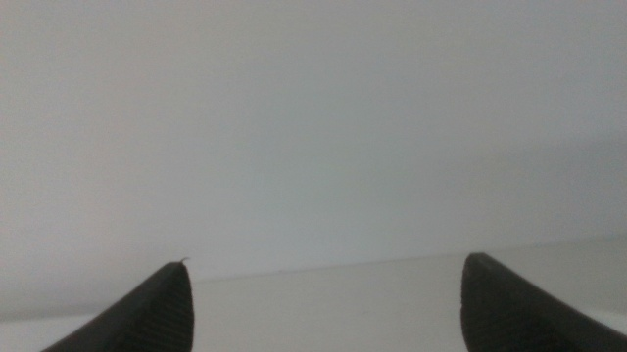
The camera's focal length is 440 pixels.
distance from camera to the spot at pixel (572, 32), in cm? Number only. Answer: 60.3
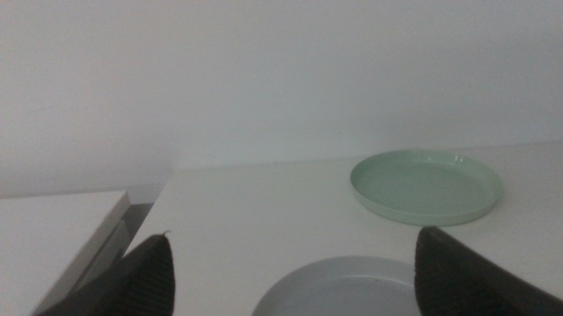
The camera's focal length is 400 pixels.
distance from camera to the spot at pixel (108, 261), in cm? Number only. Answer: 51.5
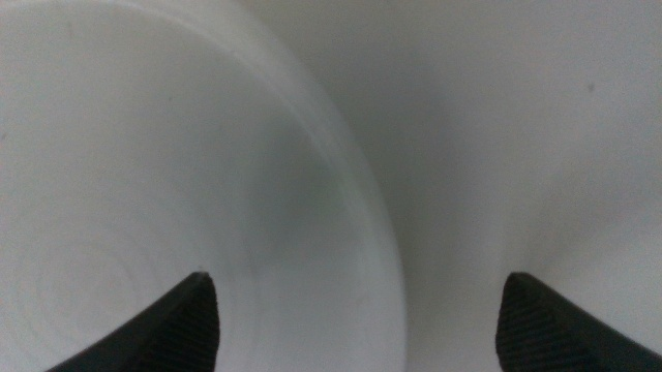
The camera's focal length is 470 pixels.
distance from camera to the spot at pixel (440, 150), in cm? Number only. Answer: 12.5
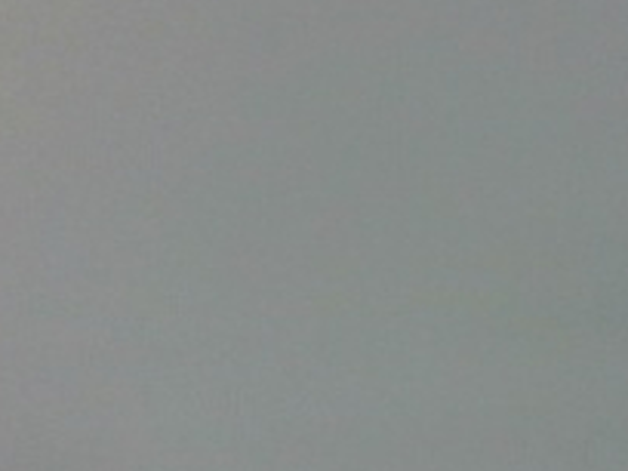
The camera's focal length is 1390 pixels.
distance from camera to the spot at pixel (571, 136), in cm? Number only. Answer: 61.3
